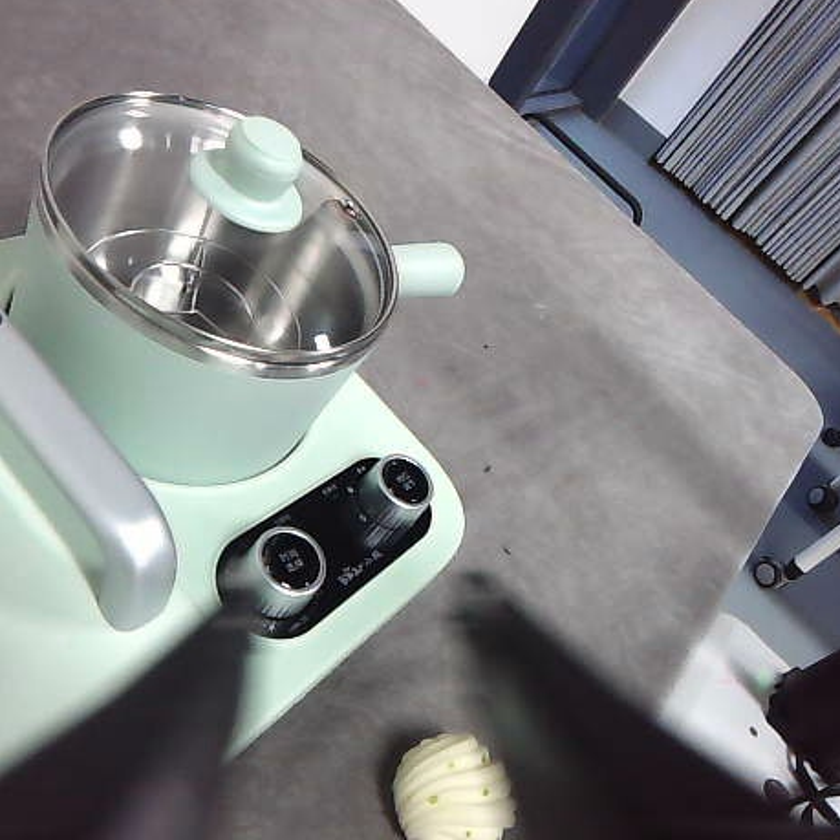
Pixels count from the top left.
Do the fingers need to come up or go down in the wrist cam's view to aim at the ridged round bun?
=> down
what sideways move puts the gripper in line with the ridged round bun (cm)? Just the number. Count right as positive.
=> +3.8
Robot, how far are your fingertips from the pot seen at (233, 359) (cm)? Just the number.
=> 19.9
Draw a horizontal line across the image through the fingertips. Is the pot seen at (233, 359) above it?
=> yes
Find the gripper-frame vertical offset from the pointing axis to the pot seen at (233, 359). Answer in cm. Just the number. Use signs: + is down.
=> +2.3
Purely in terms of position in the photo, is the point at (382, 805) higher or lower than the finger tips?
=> lower
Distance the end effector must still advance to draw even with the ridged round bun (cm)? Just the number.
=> 17.4
